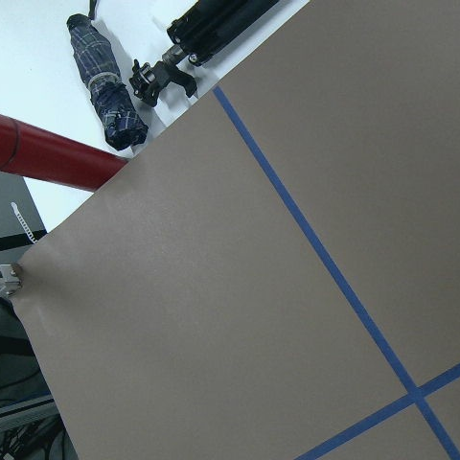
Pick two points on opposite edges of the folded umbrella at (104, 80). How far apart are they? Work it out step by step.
True span ≈ 5.4 cm
Edges: (86, 87), (120, 74)
Span in pixels = √((120 - 86)² + (87 - 74)²) = 36 px
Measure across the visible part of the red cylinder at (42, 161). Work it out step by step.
True span ≈ 6.2 cm
Edges: (36, 179), (53, 133)
Span in pixels = √((53 - 36)² + (179 - 133)²) = 49 px
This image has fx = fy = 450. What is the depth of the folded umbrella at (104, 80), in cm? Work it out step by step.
Distance from the camera = focal length · true span / span in pixels = 450 · 5.4 / 36 = 67.5 cm
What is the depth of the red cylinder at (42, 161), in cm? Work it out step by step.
Distance from the camera = focal length · true span / span in pixels = 450 · 6.2 / 49 = 56.9 cm
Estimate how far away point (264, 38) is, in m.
0.628
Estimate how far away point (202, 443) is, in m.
0.498
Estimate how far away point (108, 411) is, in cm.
54.7
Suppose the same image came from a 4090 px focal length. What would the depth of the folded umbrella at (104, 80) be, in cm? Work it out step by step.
Distance from the camera = focal length · true span / span in pixels = 4090 · 5.4 / 36 = 613.5 cm
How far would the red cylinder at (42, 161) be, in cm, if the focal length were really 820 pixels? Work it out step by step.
Distance from the camera = focal length · true span / span in pixels = 820 · 6.2 / 49 = 103.8 cm
